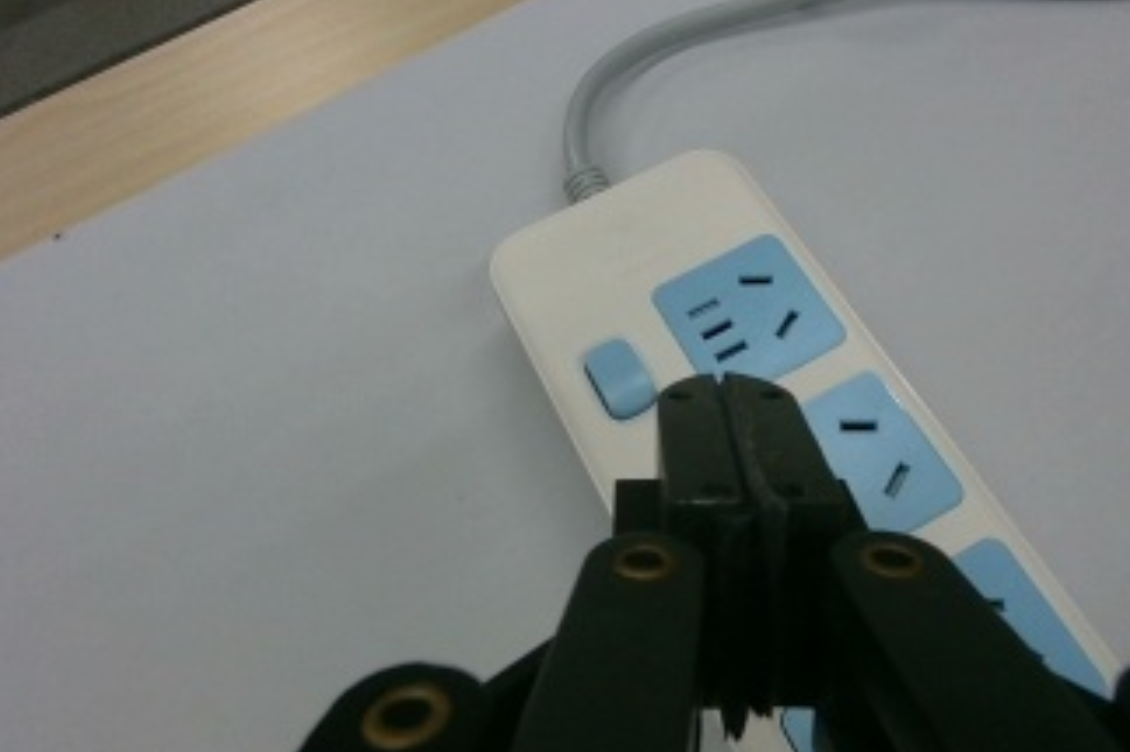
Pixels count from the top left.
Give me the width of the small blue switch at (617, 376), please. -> 12 mm
